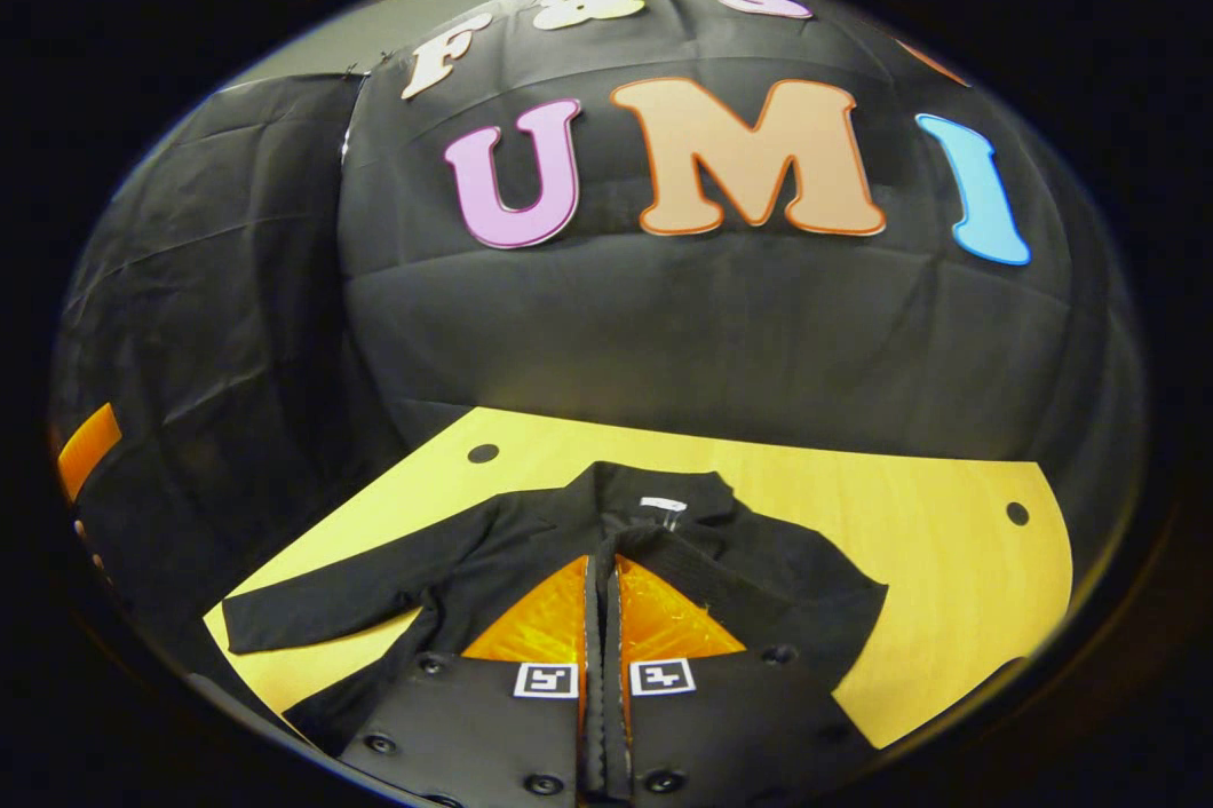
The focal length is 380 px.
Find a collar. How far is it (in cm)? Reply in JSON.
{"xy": [611, 485], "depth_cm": 46.5}
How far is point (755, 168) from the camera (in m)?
0.339
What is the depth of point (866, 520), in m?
0.339
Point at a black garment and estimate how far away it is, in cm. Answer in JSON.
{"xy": [753, 565], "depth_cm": 31.4}
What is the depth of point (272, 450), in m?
0.684
